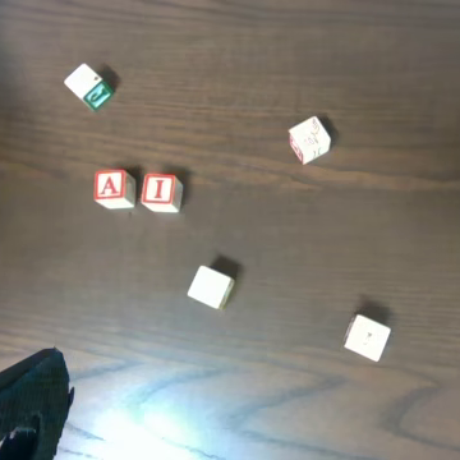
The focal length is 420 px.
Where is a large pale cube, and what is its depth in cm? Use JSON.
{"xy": [367, 332], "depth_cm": 35.6}
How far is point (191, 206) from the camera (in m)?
0.426
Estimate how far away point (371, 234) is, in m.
0.405
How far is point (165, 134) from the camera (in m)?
0.446
